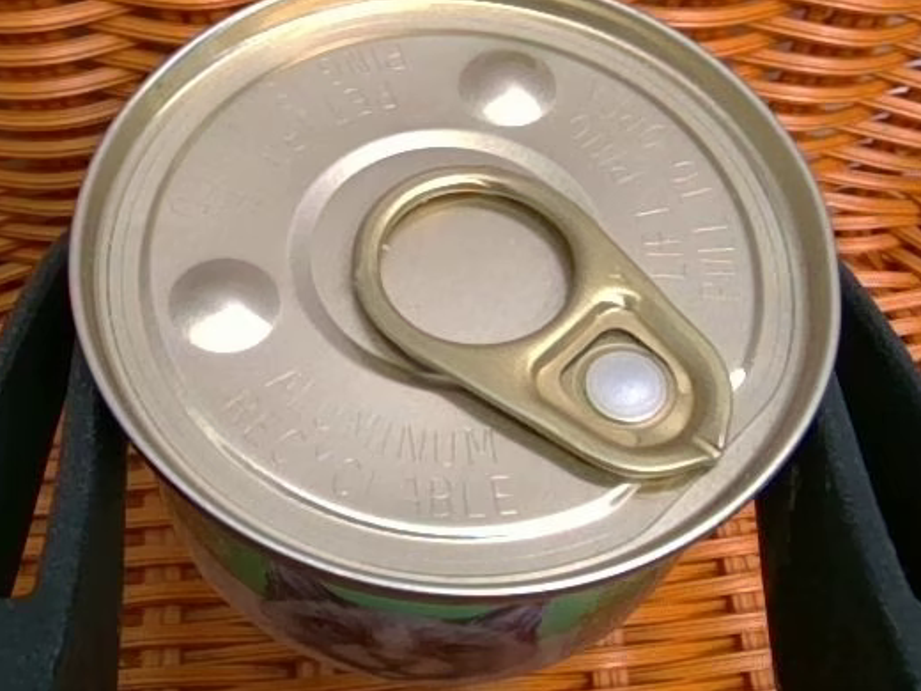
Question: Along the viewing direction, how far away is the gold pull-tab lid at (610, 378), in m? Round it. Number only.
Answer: 0.10

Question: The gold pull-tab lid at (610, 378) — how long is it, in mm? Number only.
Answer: 35

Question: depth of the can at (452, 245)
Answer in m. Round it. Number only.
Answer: 0.10

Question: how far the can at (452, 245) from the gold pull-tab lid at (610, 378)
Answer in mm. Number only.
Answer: 18

